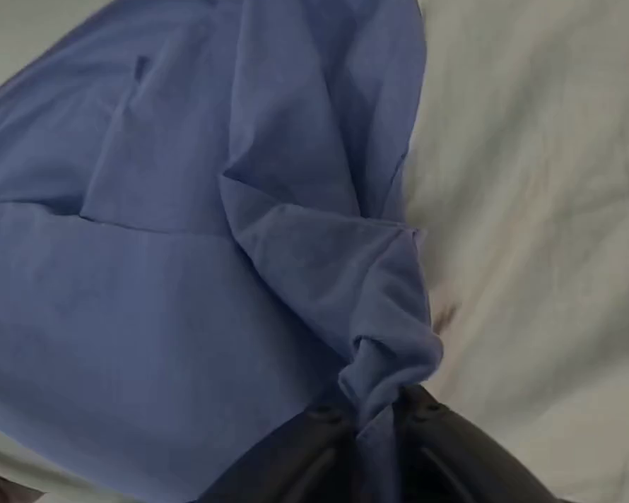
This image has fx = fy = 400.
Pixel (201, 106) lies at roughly 0.21 m from the camera.
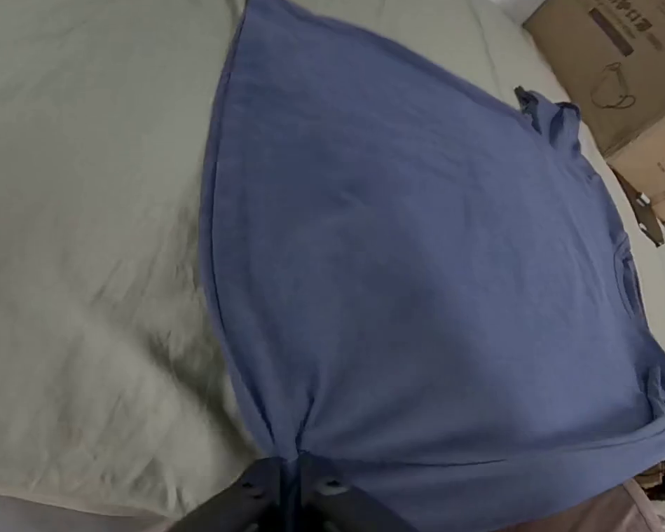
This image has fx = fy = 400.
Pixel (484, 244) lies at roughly 0.34 m from the camera.
